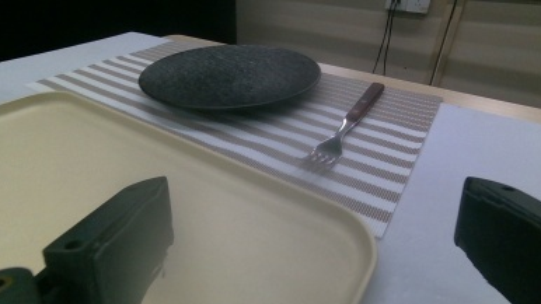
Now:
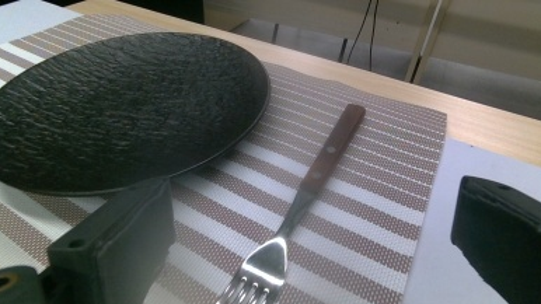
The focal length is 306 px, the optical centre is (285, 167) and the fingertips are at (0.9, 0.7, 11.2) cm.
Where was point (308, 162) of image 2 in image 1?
[348, 110]
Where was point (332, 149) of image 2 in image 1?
[364, 101]
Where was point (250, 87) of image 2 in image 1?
[305, 72]
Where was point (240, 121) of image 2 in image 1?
[302, 85]
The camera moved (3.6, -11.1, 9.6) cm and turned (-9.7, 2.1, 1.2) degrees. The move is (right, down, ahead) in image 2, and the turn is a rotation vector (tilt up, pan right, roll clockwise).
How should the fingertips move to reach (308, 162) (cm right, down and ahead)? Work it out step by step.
In image 1: (348, 110)
Lens distortion: small
Corrected for the turn = (348, 110) rotated by (9.7, -2.1, -1.2) degrees = (337, 53)
Shift in y = 53 - 162 = -109 px
Pixels from centre = 53 - 167 = -114 px
Depth = (focal length × move down - pixels from centre × move ahead) / shift = (306 × (-11.1) - (-114) × 9.6) / (-109) = (-3396.6 - (-1094.4)) / (-109) = -2302.2 / (-109) = 21.1 cm
Right of the camera = (x - centre x) × depth / focal length = (308 - 285) × 21.1 / 306 = 1.6 cm
Down from the camera = (y - centre y) × depth / focal length = (162 - 167) × 21.1 / 306 = -0.3 cm
Offset = (right, down, depth) - fingertips = (1.6, -0.3, 21.1) - (0.9, 0.7, 11.2) = (0.7, -1.0, 9.9) cm
Would the fingertips close on that exact spot? no
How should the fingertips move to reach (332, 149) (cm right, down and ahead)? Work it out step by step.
In image 1: (364, 101)
Lens distortion: small
Corrected for the turn = (364, 101) rotated by (9.7, -2.1, -1.2) degrees = (354, 43)
Shift in y = 43 - 149 = -106 px
Pixels from centre = 43 - 167 = -124 px
Depth = (focal length × move down - pixels from centre × move ahead) / shift = (306 × (-11.1) - (-124) × 9.6) / (-106) = (-3396.6 - (-1190.4)) / (-106) = -2206.2 / (-106) = 20.8 cm
Right of the camera = (x - centre x) × depth / focal length = (332 - 285) × 20.8 / 306 = 3.2 cm
Down from the camera = (y - centre y) × depth / focal length = (149 - 167) × 20.8 / 306 = -1.2 cm
Offset = (right, down, depth) - fingertips = (3.2, -1.2, 20.8) - (0.9, 0.7, 11.2) = (2.3, -1.9, 9.6) cm
Would the fingertips close on that exact spot? no
